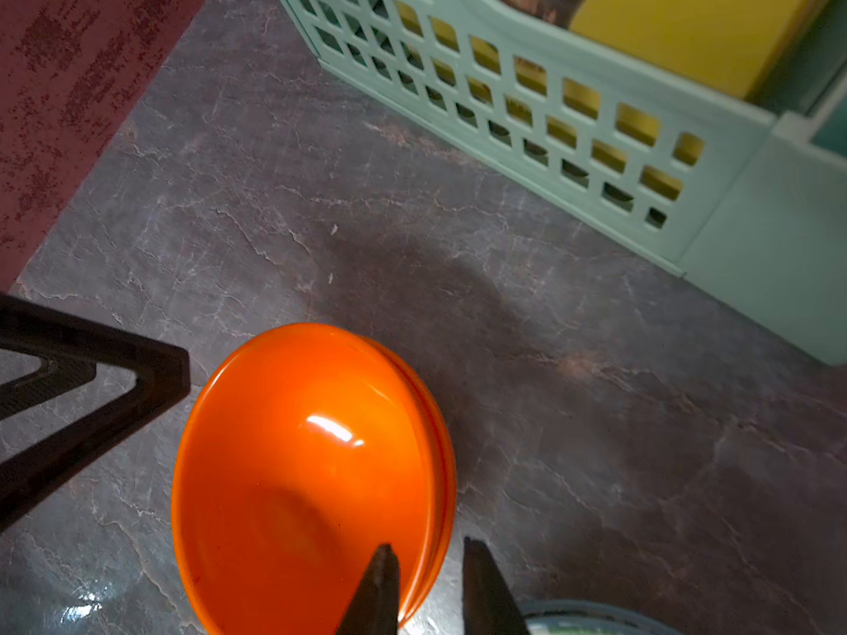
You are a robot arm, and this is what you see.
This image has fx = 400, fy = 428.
Query: What is the distance that the fingertips are from the orange bowl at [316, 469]? In inches, please. Roughly is fine. Reply in plain English.
Result: I'd put it at 4 inches.
